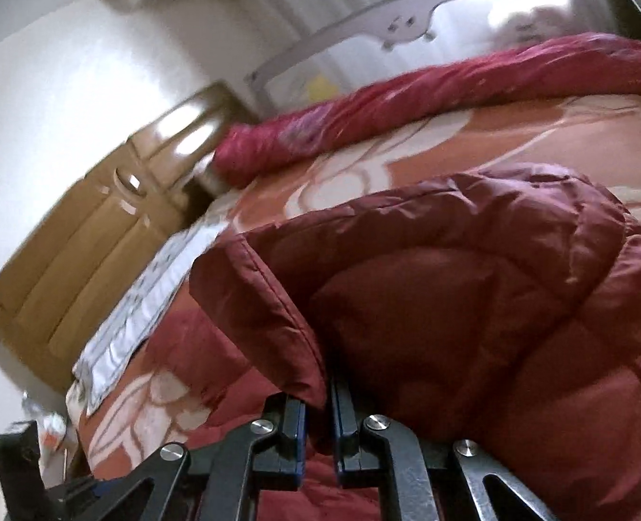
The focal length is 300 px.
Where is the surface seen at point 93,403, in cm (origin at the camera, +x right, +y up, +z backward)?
(-61.5, -36.4, -54.6)

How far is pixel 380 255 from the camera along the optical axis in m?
0.112

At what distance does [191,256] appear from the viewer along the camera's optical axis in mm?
842

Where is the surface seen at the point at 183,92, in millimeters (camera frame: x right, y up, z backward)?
(-749, 963, -1331)

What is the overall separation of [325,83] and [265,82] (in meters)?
0.368

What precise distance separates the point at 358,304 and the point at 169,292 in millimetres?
804

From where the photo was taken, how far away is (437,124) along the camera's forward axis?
2.155ft

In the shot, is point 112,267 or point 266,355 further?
point 112,267

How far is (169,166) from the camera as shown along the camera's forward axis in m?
1.212

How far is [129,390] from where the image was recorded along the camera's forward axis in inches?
20.94

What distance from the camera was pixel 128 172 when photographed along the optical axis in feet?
3.507

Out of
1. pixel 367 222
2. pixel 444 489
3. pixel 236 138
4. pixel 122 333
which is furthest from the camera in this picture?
pixel 236 138

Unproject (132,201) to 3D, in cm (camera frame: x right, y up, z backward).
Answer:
(-80.2, 27.4, -106.8)

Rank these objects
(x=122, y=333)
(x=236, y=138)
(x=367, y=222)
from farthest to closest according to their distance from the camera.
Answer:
(x=236, y=138), (x=122, y=333), (x=367, y=222)

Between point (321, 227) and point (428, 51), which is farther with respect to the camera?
point (428, 51)

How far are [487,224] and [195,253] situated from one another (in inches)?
34.40

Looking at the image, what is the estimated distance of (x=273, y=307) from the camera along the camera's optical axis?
0.335ft

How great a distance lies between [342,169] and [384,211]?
2.209 ft

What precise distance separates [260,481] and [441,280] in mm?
84

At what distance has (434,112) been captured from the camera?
27.76 inches

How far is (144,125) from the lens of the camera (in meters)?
1.164

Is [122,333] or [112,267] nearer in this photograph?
[122,333]

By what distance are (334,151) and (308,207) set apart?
322mm
